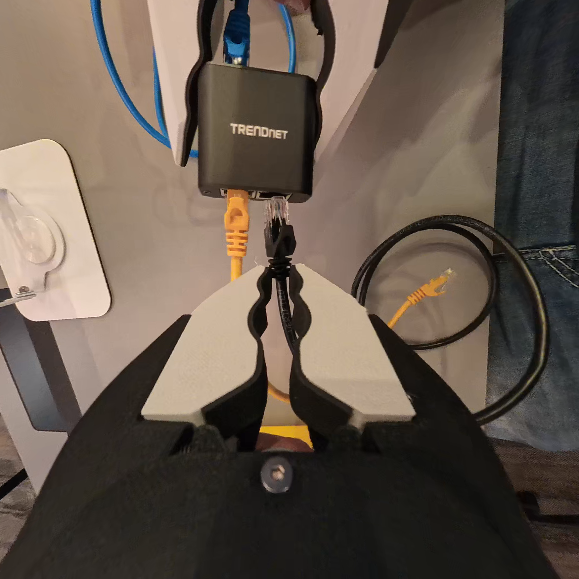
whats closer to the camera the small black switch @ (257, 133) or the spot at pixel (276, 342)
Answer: the small black switch @ (257, 133)
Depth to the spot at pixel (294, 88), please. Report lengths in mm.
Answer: about 117 millimetres
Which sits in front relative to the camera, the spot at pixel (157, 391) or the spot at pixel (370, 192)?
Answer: the spot at pixel (157, 391)
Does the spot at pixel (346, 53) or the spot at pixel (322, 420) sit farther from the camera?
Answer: the spot at pixel (346, 53)
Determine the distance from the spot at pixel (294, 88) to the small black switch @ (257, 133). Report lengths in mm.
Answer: about 26 millimetres
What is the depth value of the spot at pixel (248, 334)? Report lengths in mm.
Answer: about 85 millimetres
